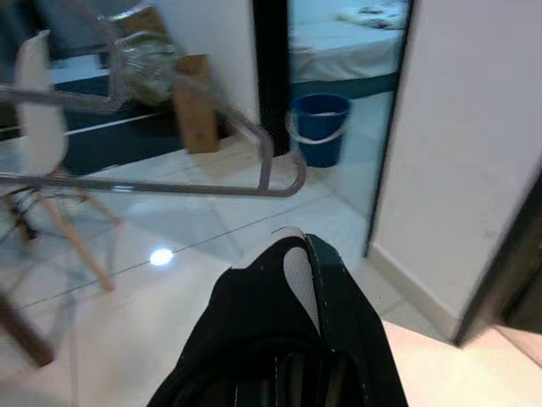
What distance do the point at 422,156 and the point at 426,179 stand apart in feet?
0.183

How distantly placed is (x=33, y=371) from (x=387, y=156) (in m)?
1.106

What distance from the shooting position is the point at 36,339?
2.967 feet

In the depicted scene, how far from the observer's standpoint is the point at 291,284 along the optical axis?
0.245ft

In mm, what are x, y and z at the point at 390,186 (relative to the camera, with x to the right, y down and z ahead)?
(322, -34, 927)

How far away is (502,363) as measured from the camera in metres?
0.879

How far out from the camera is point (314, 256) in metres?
0.083

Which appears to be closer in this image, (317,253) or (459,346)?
(317,253)

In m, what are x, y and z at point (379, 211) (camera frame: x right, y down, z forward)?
(0.316, 0.034, 1.002)

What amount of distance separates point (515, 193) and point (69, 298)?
1.251 m

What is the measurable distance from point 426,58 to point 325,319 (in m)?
0.790

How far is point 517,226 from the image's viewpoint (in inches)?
26.27

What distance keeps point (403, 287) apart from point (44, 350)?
1018 mm

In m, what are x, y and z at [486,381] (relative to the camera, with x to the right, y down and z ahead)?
(0.531, 0.447, 0.848)

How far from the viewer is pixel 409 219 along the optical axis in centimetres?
90.0

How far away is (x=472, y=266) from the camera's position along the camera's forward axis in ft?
2.571

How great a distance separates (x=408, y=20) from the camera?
2.376 feet

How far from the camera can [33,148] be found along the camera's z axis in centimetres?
89.0

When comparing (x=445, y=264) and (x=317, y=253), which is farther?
(x=445, y=264)

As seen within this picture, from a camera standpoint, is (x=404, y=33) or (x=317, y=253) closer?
(x=317, y=253)
